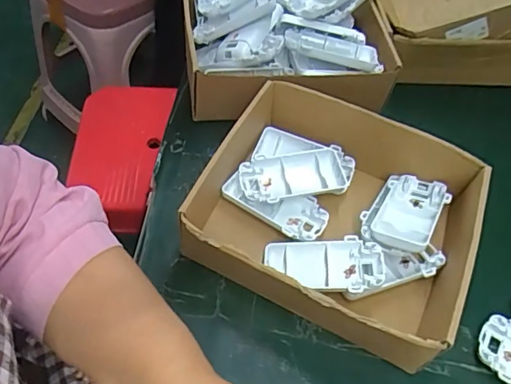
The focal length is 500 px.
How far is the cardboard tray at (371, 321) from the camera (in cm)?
42.7
